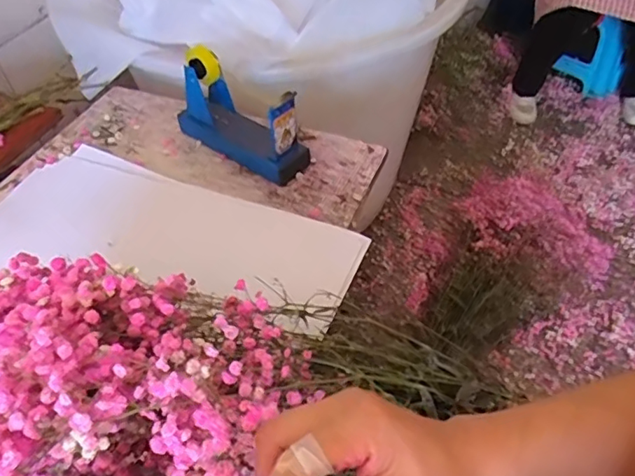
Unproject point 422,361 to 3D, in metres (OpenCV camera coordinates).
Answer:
(0.110, 0.129, 0.572)

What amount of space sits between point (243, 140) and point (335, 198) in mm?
157

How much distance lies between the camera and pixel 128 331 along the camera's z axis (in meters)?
0.42

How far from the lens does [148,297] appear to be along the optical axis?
1.381 ft

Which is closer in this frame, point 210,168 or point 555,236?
point 210,168

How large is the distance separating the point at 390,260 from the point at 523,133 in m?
0.79

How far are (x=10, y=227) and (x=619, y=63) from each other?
1960 mm

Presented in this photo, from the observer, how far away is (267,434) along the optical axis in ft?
0.98

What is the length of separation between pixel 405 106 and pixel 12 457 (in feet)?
3.35

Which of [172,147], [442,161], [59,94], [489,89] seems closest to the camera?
[172,147]

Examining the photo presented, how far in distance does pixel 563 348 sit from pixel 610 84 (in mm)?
1265

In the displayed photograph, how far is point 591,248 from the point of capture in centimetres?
137.5

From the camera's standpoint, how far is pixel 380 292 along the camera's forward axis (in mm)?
1380

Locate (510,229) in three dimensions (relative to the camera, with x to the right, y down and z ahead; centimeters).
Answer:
(48.7, -2.0, 138.6)

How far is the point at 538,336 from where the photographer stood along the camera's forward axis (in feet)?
4.18

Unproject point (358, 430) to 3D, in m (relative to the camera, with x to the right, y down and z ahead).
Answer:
(0.021, 0.098, 0.278)

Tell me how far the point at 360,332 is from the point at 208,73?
738 mm

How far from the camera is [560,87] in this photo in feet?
6.72

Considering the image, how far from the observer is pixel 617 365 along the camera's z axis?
48.74 inches

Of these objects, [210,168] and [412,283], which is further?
[412,283]

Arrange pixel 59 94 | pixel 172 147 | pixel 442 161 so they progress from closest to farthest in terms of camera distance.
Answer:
pixel 172 147
pixel 59 94
pixel 442 161

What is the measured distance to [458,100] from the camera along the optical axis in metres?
1.93

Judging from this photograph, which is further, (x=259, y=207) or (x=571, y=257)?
(x=571, y=257)
